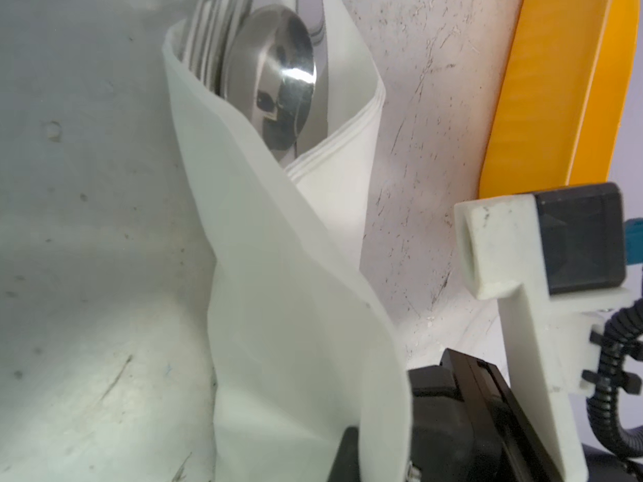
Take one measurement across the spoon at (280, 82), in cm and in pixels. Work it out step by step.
True span: about 3.3 cm
Edges: (224, 66), (313, 92)
Span in pixels = sqrt((313 - 224)^2 + (92 - 66)^2) = 93 px
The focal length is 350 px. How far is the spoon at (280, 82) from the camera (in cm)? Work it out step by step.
Distance from the camera = focal length * true span / span in pixels = 350 * 3.3 / 93 = 12.4 cm
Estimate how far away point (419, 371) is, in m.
0.149
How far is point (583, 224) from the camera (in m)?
0.106
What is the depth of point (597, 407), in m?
0.128
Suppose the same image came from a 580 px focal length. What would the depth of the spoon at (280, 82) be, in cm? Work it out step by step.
Distance from the camera = focal length * true span / span in pixels = 580 * 3.3 / 93 = 20.6 cm
